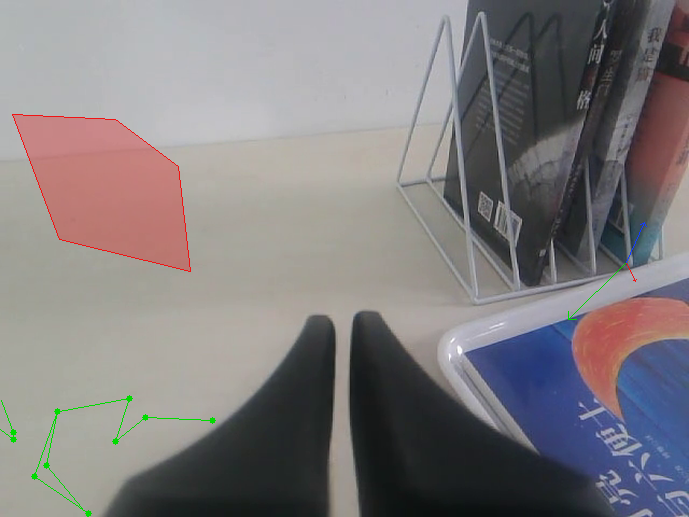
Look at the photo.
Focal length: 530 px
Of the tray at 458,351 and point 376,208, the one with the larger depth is point 376,208.
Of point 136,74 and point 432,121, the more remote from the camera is point 432,121.
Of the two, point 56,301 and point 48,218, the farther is point 48,218.
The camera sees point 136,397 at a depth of 13.8 in.
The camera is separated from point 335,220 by 20.2 in.
